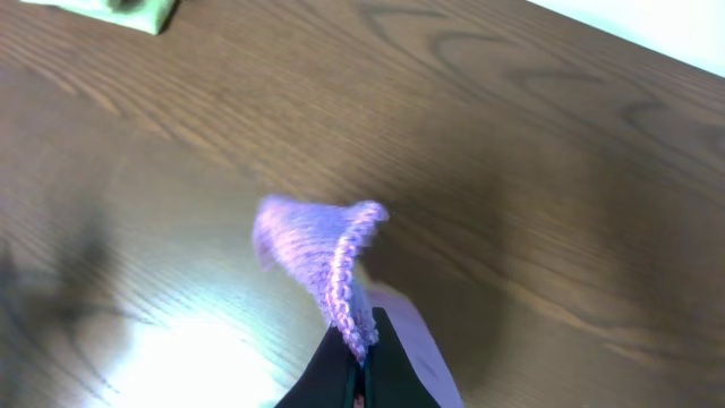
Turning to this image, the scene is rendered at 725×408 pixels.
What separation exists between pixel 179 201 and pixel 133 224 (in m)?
0.056

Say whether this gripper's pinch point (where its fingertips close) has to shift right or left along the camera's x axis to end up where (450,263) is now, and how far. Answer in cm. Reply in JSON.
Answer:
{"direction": "right", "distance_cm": 9.6}

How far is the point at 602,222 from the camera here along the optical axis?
0.396 m

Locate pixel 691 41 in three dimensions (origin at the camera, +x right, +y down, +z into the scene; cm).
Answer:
(38.4, -18.6, 42.2)

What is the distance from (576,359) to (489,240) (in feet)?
0.475

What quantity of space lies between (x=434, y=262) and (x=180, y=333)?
273 mm

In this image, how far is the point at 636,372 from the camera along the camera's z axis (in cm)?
36.6

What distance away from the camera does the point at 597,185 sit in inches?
15.94

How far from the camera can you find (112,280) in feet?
1.269

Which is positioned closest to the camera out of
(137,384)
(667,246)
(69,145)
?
(137,384)

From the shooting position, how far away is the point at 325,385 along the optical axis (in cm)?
6.1

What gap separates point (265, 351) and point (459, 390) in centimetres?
19.8

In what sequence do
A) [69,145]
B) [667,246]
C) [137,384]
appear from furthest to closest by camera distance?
[69,145], [667,246], [137,384]

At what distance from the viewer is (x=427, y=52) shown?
43.9 centimetres

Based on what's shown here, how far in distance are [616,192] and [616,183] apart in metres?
0.010

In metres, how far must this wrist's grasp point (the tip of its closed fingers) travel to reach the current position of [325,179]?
0.321

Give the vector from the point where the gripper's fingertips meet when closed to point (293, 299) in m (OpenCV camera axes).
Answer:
(-0.068, 0.066, 0.287)

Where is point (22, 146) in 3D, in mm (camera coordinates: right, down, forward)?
(-386, -64, 417)

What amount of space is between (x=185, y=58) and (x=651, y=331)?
597 millimetres

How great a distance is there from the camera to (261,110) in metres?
0.424

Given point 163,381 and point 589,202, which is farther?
point 589,202

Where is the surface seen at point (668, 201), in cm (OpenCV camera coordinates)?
(34.1, -0.1, 40.1)

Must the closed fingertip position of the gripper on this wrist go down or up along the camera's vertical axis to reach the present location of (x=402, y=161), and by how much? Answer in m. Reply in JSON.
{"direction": "up", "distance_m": 0.081}

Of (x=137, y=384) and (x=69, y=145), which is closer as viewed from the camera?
(x=137, y=384)

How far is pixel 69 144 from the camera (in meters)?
0.417

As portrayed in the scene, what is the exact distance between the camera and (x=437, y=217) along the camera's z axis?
398 millimetres

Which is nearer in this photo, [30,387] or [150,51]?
[30,387]
